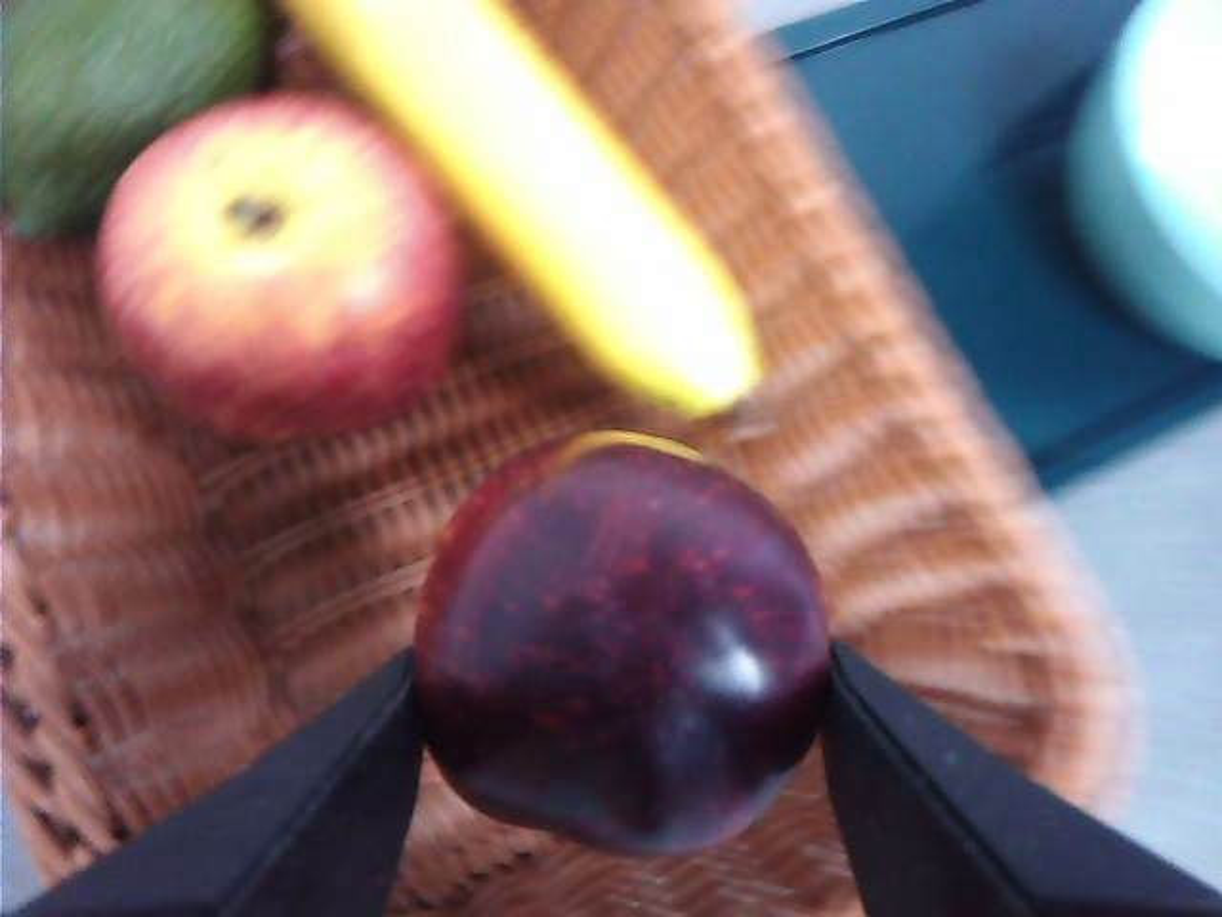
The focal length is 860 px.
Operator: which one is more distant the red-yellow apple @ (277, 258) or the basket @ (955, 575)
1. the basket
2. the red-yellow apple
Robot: 1.
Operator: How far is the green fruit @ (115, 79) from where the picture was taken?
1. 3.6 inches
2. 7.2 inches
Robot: 2.
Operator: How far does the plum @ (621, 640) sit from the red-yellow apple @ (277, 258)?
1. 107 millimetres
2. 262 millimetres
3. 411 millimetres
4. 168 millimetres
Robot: 1.
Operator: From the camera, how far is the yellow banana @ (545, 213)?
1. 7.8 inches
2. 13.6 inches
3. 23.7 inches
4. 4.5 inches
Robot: 1.
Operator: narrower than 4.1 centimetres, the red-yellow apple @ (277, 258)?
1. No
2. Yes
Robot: 1.
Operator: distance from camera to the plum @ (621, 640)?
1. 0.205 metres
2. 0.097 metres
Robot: 2.
